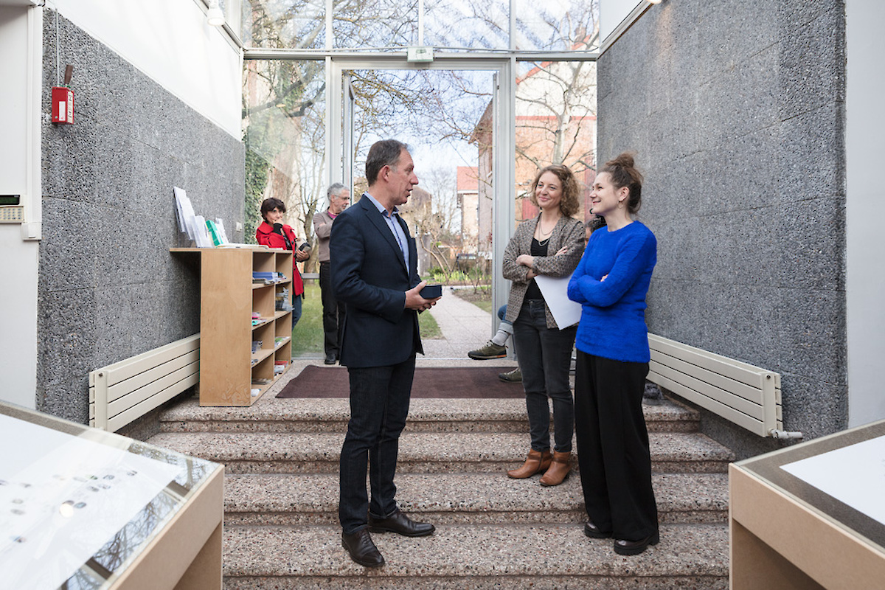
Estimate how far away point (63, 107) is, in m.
2.262
